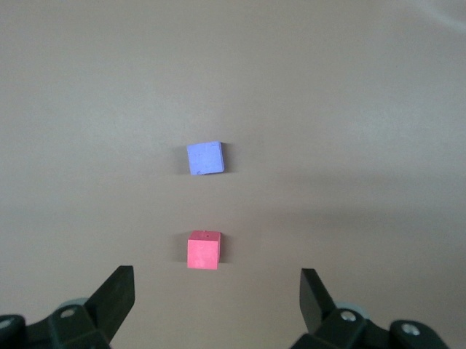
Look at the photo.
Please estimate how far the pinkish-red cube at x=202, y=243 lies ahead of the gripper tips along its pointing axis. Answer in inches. 15.1 in
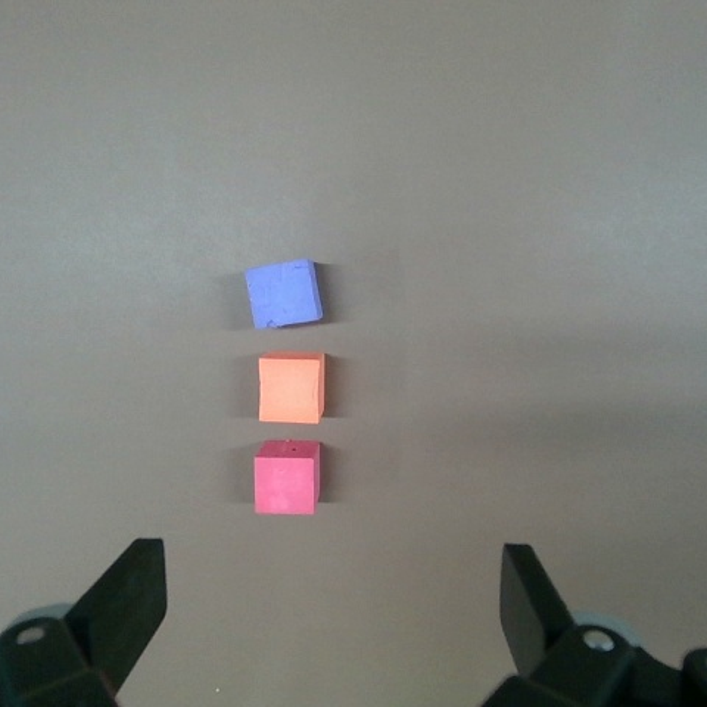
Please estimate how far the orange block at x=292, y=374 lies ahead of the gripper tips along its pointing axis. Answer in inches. 15.5 in
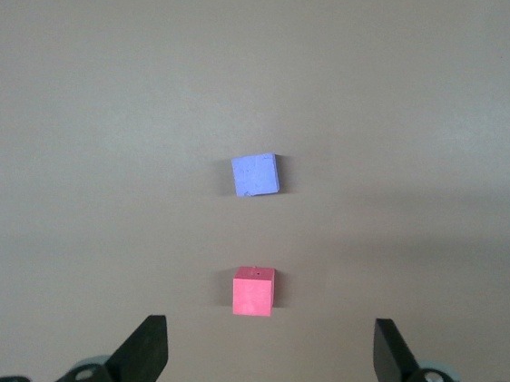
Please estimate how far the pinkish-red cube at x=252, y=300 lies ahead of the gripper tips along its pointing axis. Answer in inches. 14.8 in
